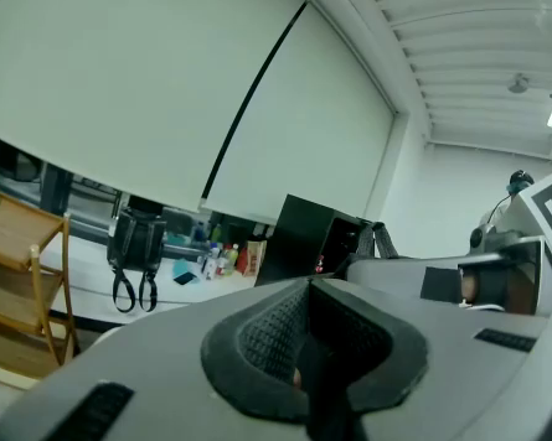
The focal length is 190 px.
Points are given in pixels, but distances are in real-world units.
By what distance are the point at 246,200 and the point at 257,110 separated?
0.555 metres

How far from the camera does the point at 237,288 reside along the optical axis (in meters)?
1.139

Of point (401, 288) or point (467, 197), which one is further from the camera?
point (467, 197)

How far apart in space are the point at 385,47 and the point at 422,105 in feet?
3.685

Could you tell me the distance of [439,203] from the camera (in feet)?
6.899

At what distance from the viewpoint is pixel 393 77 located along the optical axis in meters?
1.288

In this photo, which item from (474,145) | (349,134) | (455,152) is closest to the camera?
(349,134)

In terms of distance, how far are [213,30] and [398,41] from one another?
170.1 cm

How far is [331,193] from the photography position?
5.225 feet

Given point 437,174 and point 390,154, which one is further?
point 437,174

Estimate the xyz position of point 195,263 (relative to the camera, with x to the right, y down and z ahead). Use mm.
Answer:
(-510, 277, 1185)

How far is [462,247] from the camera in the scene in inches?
72.53

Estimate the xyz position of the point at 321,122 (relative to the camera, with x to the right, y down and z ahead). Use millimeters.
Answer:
(340, -757, 1278)

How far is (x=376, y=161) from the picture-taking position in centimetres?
185.0

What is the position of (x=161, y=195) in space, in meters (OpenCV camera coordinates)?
(-0.591, -0.113, 0.915)

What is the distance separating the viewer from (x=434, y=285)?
0.267ft

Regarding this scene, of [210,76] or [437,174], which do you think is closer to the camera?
[210,76]

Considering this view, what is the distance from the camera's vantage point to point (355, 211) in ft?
6.211

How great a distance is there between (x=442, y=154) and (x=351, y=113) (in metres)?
1.990

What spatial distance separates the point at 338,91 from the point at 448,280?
165.8 cm

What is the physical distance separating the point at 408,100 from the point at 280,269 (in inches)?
88.63

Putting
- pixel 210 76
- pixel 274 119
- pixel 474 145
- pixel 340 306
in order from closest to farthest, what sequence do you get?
pixel 340 306
pixel 210 76
pixel 274 119
pixel 474 145

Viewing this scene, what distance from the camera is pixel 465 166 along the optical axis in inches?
71.83
